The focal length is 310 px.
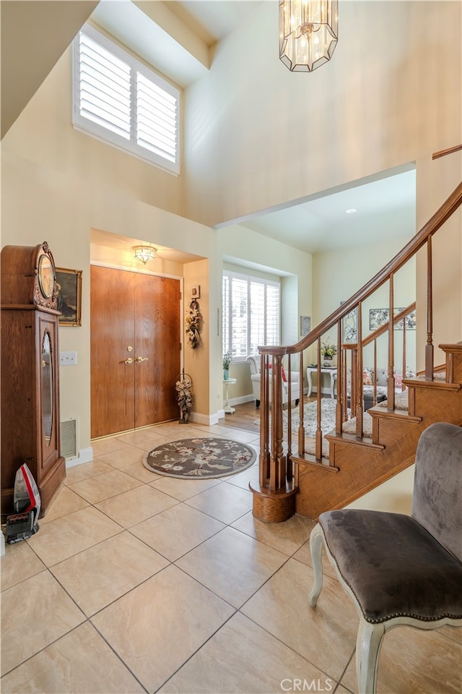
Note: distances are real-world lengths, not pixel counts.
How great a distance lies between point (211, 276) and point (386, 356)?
13.7 ft

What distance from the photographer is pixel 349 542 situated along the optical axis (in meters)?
1.25

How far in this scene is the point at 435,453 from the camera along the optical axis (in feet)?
4.39

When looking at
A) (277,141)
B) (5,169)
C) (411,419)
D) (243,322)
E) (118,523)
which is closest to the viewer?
(411,419)

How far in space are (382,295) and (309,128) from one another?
4.11 m

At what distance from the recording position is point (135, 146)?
14.1 feet

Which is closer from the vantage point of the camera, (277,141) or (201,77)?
(277,141)

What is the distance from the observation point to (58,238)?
3.15 metres

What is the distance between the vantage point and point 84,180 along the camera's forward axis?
3.50m

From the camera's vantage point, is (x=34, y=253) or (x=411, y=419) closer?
(x=411, y=419)

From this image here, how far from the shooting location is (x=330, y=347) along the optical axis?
7.32m

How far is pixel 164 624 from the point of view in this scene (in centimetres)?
145

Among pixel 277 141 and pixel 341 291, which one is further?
pixel 341 291

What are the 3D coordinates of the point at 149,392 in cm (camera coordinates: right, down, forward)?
(-121, 67, 463)

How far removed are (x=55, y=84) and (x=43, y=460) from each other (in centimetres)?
393

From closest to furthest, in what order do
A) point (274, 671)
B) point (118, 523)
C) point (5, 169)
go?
point (274, 671), point (118, 523), point (5, 169)

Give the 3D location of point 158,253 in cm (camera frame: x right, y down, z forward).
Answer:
(-103, -132, 445)

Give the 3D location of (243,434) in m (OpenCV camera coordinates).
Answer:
(0.17, 1.20, 4.34)

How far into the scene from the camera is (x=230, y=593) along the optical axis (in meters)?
1.62

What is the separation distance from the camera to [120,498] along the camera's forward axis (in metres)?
2.61

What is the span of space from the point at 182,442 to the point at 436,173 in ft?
12.5

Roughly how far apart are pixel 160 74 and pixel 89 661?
20.8 ft

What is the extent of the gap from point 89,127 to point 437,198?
154 inches
